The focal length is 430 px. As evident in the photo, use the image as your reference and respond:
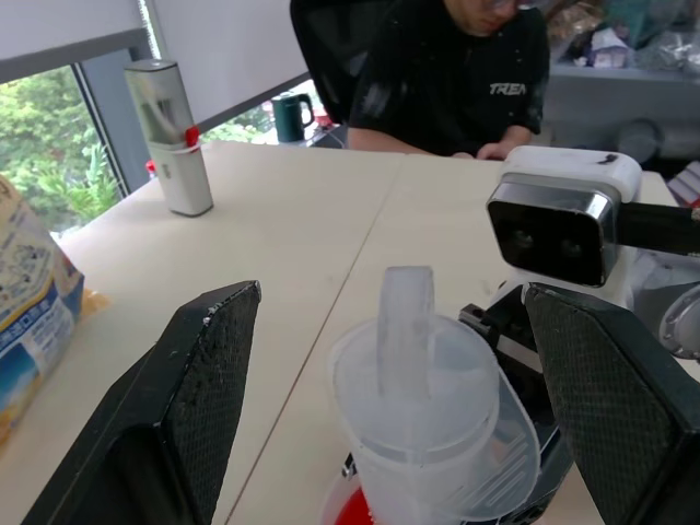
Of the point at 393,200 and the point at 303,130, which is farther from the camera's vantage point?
the point at 303,130

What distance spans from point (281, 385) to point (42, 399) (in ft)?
0.66

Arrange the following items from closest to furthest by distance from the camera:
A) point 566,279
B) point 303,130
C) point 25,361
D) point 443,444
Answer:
point 443,444, point 566,279, point 25,361, point 303,130

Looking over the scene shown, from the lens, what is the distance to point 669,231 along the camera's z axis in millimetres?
137

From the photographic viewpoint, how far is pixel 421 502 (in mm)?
125

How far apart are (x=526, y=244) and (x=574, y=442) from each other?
0.10 metres

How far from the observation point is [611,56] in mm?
1309

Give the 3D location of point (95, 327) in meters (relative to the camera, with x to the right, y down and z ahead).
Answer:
(-0.250, 0.063, 0.421)

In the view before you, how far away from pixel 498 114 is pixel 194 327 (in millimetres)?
1080

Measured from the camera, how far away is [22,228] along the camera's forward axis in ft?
1.15

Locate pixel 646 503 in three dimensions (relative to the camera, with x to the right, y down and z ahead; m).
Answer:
(0.043, 0.035, 0.061)

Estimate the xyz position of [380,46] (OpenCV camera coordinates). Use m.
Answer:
(0.064, -0.464, 0.914)

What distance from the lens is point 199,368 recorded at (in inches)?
2.69

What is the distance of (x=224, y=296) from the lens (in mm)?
85

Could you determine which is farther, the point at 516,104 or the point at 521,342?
the point at 516,104

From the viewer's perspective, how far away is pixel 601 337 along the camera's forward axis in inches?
2.86

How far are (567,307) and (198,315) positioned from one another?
0.07 metres

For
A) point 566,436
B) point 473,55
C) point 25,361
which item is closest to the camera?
point 566,436

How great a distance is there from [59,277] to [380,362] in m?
0.38

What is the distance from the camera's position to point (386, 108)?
945 mm

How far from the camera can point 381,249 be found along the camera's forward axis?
0.51 m

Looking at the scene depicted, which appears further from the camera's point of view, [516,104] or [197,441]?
[516,104]

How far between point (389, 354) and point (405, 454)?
25mm
